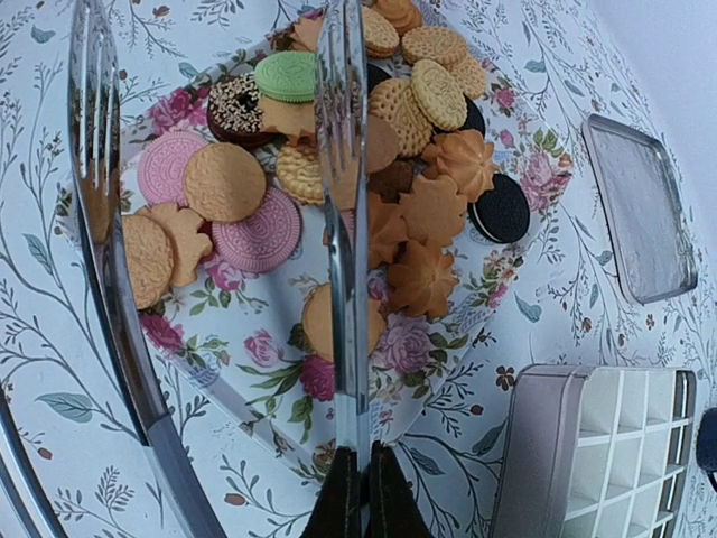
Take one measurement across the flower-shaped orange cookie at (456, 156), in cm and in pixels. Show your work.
True size ≈ 3.9 cm
Endpoints: (434, 143), (492, 177)
Size in pixels = √((492 - 434)² + (177 - 143)²) = 67 px
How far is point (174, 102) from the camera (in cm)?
17.6
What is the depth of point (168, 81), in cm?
19.0
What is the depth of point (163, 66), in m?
0.191
